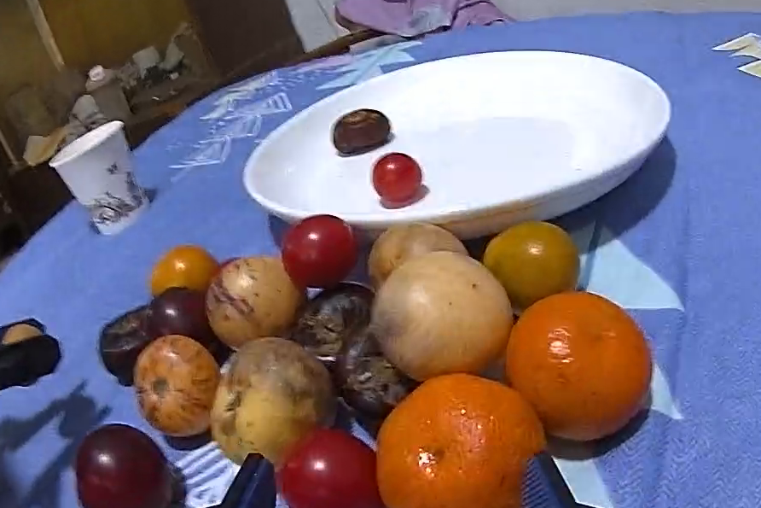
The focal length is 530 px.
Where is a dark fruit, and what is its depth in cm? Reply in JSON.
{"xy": [362, 131], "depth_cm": 33.3}
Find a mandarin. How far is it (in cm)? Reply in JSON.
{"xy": [456, 458], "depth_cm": 12.3}
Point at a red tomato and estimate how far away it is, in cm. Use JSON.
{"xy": [328, 481], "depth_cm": 14.3}
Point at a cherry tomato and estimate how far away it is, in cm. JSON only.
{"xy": [396, 176], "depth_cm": 26.2}
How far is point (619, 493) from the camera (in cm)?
13.9
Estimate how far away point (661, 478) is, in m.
0.14
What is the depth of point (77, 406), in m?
0.24
